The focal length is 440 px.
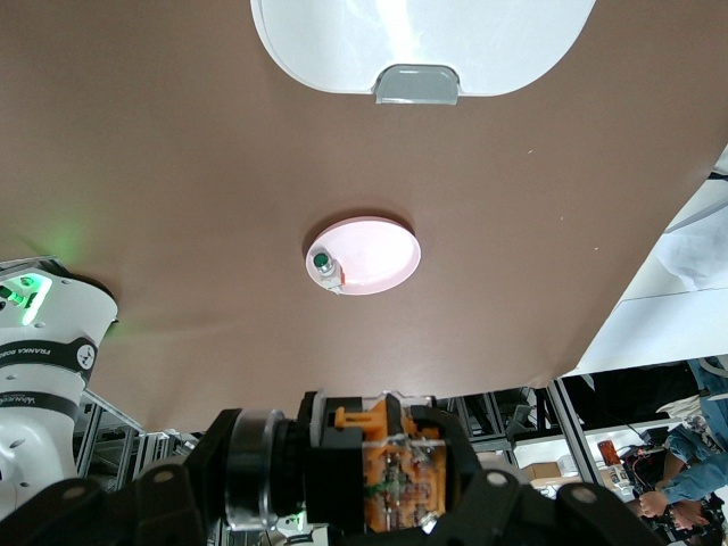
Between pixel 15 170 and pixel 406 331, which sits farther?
pixel 406 331

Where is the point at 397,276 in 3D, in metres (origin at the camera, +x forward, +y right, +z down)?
(0.759, 0.051, -0.001)

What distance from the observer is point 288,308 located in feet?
2.707

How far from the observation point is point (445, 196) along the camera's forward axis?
64.3cm

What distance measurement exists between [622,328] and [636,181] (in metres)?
0.532

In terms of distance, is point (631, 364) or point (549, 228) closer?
point (549, 228)

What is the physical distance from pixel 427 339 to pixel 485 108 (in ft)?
1.856

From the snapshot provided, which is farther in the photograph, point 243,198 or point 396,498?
point 243,198

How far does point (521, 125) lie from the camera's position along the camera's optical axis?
560 millimetres

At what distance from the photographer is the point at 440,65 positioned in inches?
12.84

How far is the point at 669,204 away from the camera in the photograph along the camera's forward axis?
713mm

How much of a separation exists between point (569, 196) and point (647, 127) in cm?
13.3

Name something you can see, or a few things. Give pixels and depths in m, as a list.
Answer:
- orange switch [387,466]: 0.123 m

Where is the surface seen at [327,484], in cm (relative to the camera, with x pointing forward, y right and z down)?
(12.2, -1.1, 5.7)

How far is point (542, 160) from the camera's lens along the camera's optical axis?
2.005 ft

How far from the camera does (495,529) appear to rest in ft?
0.284

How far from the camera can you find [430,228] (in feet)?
2.275

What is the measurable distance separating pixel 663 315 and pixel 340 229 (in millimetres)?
850
